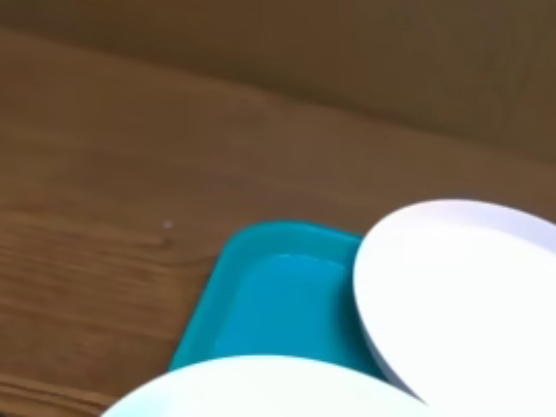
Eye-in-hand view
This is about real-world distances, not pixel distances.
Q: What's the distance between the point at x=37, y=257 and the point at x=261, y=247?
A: roughly 12 cm
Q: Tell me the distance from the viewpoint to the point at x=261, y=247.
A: roughly 38 cm
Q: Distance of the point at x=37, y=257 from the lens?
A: roughly 36 cm
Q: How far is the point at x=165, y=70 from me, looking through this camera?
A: roughly 60 cm
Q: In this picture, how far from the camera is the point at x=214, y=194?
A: roughly 44 cm
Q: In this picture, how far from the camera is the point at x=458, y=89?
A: roughly 58 cm
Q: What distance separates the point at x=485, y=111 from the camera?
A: roughly 59 cm
